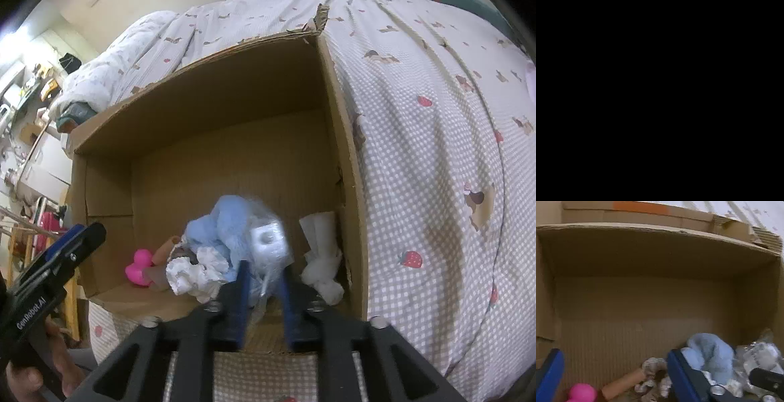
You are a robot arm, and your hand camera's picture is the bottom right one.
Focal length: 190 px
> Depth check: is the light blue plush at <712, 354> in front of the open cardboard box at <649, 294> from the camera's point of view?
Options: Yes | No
Yes
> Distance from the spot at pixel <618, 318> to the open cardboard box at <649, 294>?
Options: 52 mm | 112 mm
52 mm
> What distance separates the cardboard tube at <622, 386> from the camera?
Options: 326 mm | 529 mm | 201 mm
201 mm
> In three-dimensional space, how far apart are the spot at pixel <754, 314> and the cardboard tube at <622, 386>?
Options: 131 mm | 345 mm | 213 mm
213 mm
